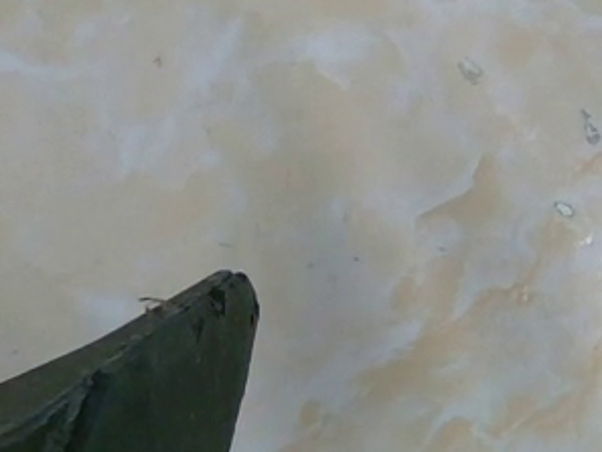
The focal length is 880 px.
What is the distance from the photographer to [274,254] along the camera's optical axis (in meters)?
0.23

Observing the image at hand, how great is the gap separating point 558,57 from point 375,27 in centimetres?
5.3

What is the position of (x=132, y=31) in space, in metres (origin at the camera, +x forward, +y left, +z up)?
(0.241, 0.042, 0.051)

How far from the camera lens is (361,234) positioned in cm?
23.4

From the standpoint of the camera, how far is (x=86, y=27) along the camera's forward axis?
0.790ft

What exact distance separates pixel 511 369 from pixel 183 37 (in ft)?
0.41

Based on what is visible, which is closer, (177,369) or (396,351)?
(177,369)

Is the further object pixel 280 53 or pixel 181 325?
pixel 280 53

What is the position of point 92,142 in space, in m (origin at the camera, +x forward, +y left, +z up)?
(0.236, 0.051, 0.021)

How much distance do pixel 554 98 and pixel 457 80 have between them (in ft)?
0.09

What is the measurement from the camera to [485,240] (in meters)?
0.23

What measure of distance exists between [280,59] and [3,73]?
0.222ft

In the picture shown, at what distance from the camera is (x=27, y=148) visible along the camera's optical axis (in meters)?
0.24

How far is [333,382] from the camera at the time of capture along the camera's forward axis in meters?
0.23

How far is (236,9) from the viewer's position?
243mm

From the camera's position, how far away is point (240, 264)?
232 millimetres

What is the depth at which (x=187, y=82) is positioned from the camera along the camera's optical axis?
23.9 cm

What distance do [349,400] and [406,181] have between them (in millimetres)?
59

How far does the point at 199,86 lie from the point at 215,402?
119mm

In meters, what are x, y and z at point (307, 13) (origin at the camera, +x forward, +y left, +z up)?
(0.243, -0.002, 0.058)
